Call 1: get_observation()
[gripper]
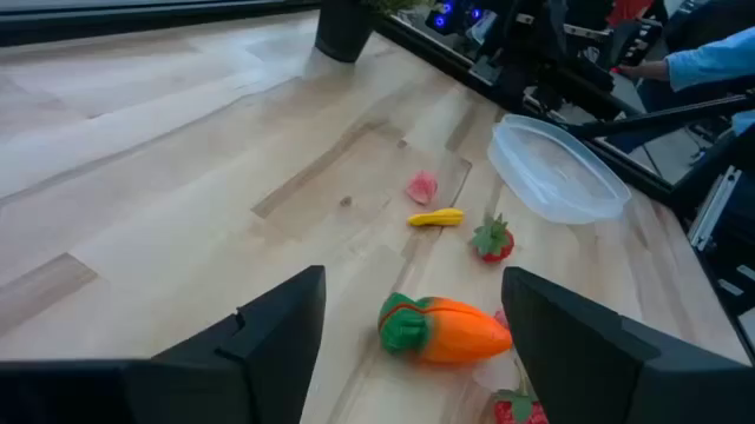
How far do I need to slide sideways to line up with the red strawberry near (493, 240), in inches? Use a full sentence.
In the left-right direction, the red strawberry near (493, 240) is displaced from the claw by 3.4 inches to the right.
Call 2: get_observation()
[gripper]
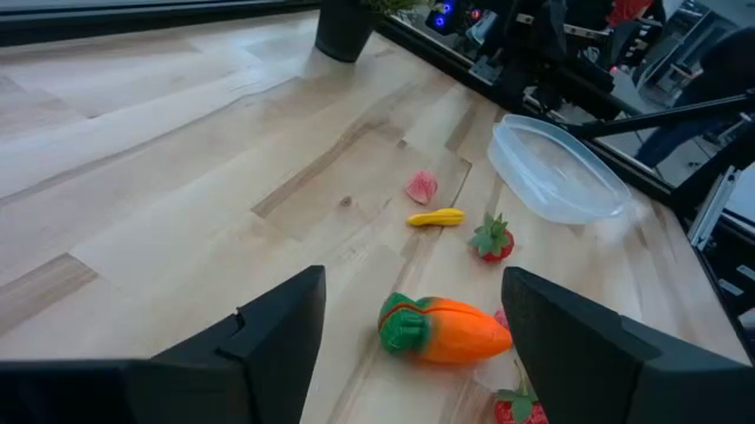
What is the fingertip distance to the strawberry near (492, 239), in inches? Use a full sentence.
The Euclidean distance from the gripper fingertips to the strawberry near (492, 239) is 9.5 inches.
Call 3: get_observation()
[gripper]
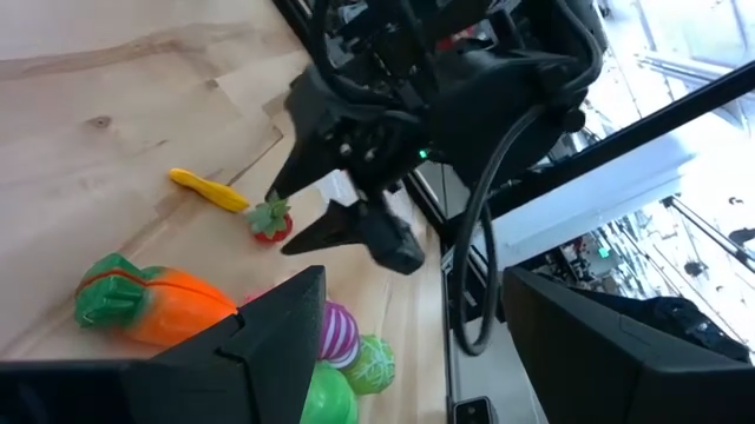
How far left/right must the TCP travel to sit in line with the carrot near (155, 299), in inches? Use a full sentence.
Measured left/right from the fingertips, the carrot near (155, 299) sits 4.8 inches to the left.
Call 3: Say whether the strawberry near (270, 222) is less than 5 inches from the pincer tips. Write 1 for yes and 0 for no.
0
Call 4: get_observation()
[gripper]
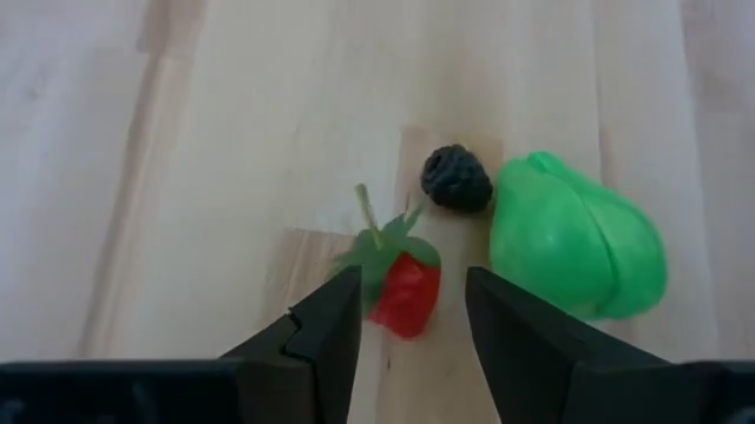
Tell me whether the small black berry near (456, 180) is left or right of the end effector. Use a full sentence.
To reach the small black berry near (456, 180), the hand has to go right.
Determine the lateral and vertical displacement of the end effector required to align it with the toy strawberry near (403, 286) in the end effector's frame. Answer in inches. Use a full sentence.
To line the gripper up with the toy strawberry near (403, 286), it should move 0.1 inches to the left and 0.7 inches down.
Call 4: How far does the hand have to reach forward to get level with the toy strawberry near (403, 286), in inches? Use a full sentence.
Projected onto the approach axis, the distance from the fingertips to the toy strawberry near (403, 286) comes to 1.1 inches.
